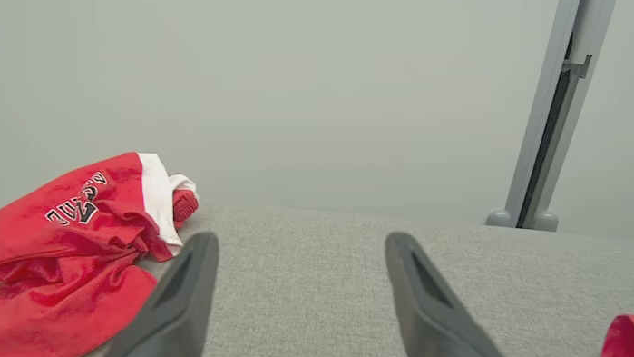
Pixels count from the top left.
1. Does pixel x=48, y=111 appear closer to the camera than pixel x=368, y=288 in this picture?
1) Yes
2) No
2)
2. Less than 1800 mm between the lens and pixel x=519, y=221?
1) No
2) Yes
2)
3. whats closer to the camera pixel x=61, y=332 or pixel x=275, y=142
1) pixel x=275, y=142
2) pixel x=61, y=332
2)
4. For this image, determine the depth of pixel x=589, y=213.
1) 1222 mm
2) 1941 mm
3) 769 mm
3)
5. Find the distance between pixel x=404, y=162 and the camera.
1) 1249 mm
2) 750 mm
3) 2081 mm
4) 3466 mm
2)
